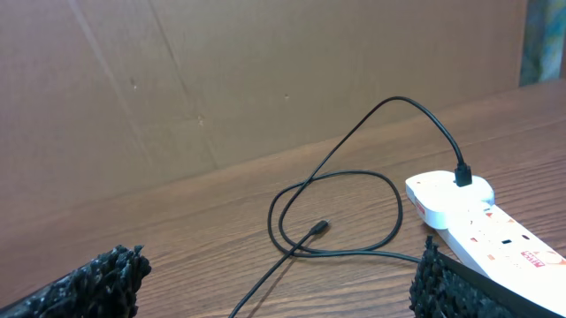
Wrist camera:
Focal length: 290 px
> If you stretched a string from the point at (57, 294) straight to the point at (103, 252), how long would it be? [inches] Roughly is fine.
about 20 in
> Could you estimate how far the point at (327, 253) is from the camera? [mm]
about 333 mm
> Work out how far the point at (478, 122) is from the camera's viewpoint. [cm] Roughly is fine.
about 51 cm
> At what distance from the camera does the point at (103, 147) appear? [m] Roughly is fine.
about 0.63 m
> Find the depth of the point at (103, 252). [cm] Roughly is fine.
about 48 cm
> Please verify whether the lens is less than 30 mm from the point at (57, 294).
no
